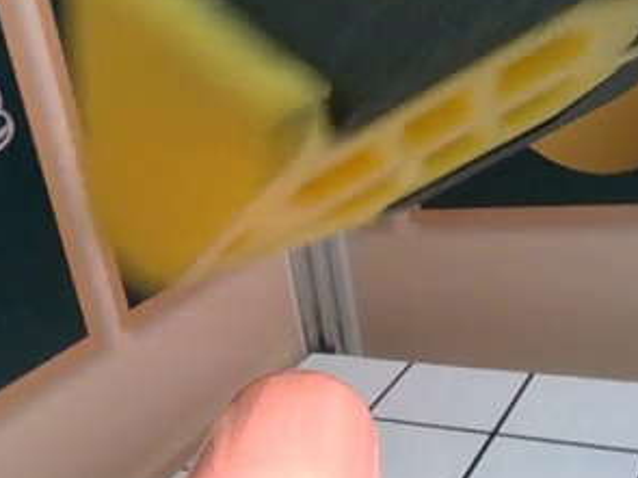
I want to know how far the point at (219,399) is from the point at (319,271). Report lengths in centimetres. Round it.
I get 16 cm.
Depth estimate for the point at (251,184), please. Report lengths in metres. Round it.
It's about 0.08 m away.
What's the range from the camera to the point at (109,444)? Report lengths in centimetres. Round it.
It's roughly 58 cm from the lens.
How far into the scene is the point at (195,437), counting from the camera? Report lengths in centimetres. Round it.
It's 67 cm away.
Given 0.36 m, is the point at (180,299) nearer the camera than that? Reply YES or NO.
NO
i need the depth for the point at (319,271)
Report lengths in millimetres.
It's roughly 794 mm from the lens.
